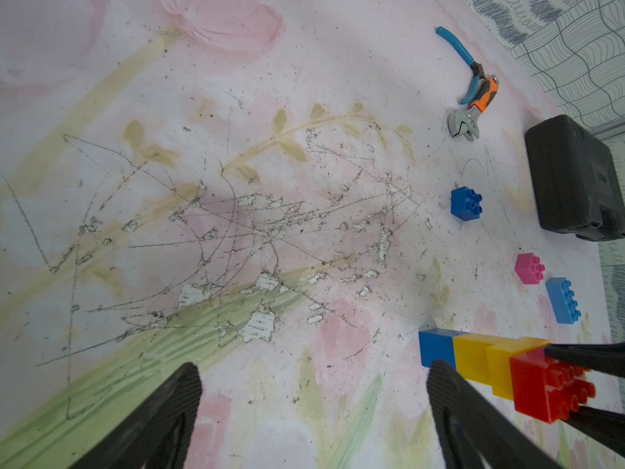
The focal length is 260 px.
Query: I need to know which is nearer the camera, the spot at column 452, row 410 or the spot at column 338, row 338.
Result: the spot at column 452, row 410
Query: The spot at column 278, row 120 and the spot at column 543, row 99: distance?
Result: 0.689 meters
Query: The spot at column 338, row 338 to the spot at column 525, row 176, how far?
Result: 0.476 meters
